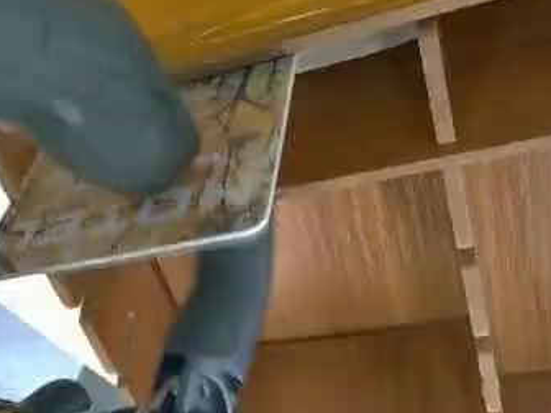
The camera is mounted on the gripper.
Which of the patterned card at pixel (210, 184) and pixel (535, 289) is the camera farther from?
Pixel (535, 289).
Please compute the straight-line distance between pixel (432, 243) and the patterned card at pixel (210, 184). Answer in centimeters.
12.0 centimeters.
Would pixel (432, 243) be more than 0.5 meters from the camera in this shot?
No.
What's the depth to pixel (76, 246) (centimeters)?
11.2 centimeters.
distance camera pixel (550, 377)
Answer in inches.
9.6 inches.
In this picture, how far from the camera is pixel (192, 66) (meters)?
0.147 meters.
